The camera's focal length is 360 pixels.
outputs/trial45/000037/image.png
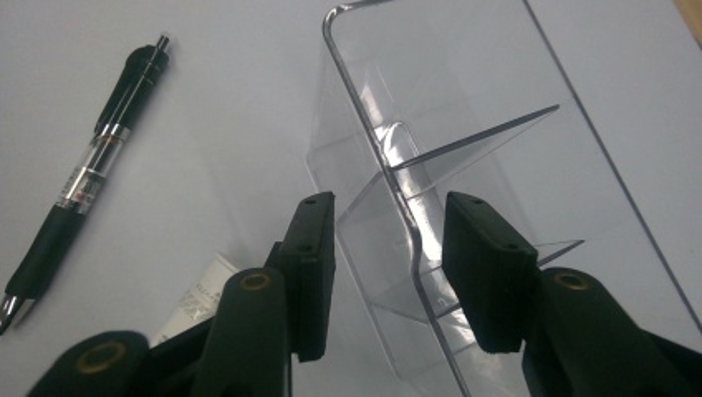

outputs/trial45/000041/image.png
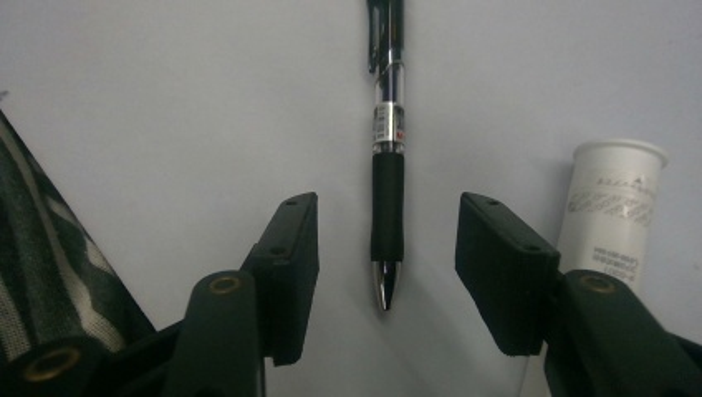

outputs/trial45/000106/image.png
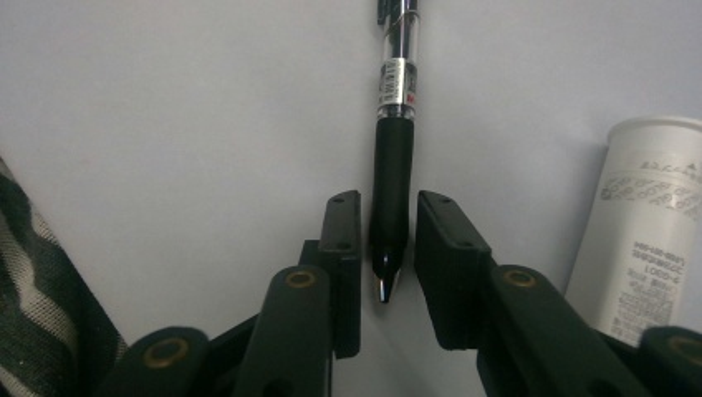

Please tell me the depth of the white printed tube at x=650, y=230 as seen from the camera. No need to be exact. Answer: 9 cm
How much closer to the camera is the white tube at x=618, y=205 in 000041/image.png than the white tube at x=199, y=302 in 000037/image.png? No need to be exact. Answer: 3 cm
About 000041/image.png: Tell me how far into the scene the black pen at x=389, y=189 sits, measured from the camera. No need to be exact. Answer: 13 cm
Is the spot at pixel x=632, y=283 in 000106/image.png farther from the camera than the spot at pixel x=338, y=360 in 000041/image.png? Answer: No
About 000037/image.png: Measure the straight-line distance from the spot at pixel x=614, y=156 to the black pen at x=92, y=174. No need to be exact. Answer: 29 cm
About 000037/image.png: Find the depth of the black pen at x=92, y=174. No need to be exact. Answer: 16 cm
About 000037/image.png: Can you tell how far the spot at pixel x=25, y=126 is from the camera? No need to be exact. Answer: 17 cm
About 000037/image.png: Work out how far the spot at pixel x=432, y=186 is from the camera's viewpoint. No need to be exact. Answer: 20 cm
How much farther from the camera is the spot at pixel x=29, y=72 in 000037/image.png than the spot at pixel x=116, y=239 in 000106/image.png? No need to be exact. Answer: 6 cm
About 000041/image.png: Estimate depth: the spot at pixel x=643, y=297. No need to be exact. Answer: 12 cm
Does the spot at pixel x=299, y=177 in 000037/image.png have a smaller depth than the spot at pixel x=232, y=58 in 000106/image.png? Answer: No
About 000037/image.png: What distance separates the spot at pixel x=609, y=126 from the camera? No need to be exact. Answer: 23 cm
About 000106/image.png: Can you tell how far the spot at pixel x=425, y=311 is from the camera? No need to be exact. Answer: 11 cm
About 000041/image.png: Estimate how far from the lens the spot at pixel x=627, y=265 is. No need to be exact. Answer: 11 cm
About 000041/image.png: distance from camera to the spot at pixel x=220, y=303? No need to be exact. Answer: 6 cm
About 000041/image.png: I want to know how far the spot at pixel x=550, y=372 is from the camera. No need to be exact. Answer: 7 cm
